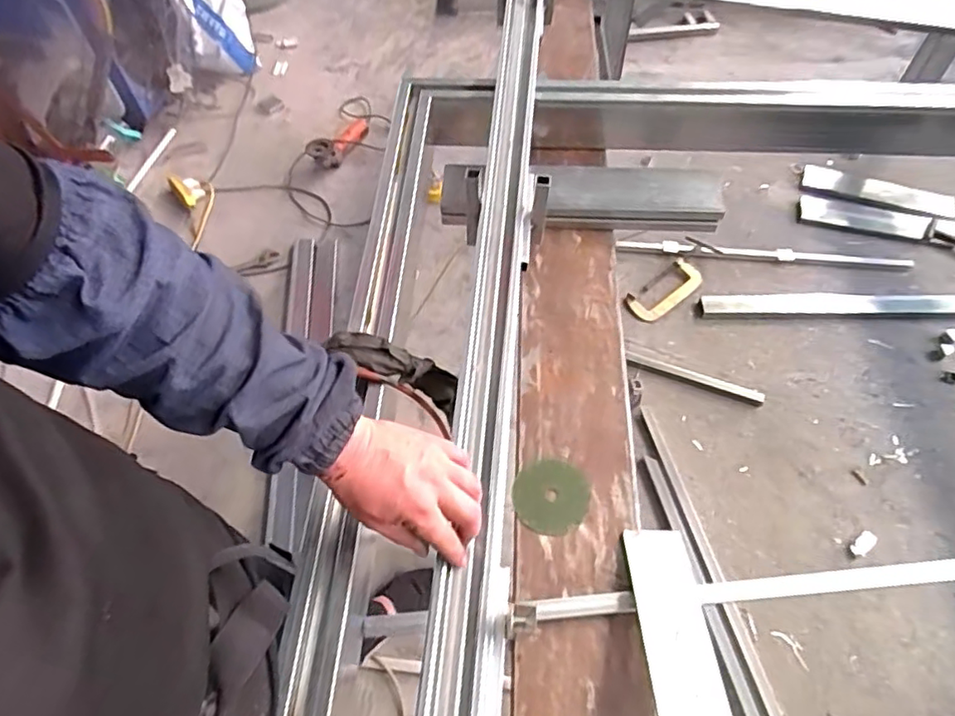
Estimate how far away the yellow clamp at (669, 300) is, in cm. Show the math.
Edges: (632, 315), (696, 268)
Real size: about 22.9 cm
Apparent size = sqrt((696 - 632)^2 + (315 - 268)^2) = 79 px
Focal length: about 600 px
Depth = focal length * real size / apparent size = 600 * 22.9 / 79 = 173.9 cm
